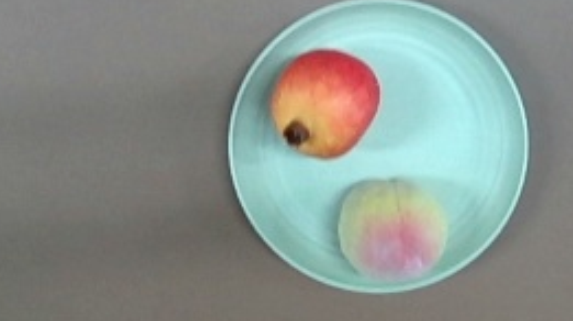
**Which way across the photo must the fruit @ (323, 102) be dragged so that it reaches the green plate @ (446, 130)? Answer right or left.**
right

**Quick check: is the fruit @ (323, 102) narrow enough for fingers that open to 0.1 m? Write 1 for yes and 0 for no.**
1

